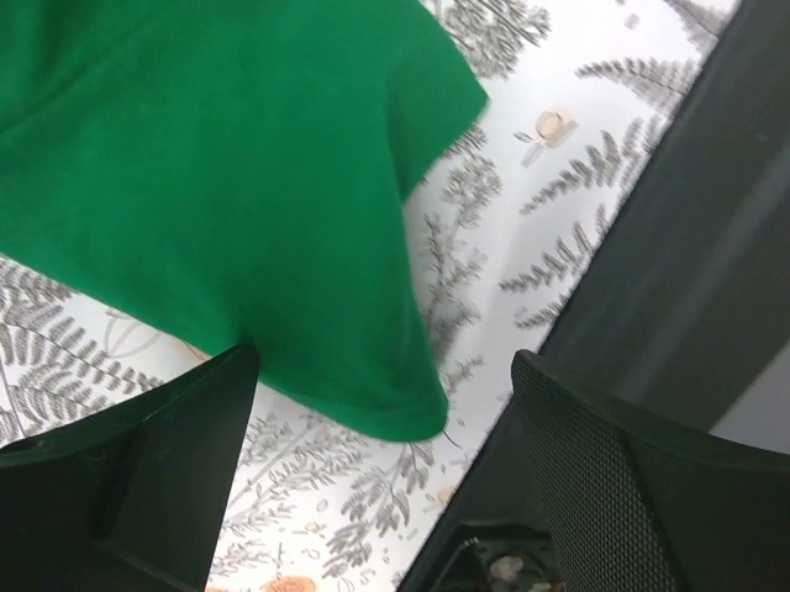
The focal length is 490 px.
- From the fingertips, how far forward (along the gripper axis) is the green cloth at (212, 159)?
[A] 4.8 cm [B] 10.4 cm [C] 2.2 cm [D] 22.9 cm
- [C] 2.2 cm
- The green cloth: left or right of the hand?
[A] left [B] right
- [A] left
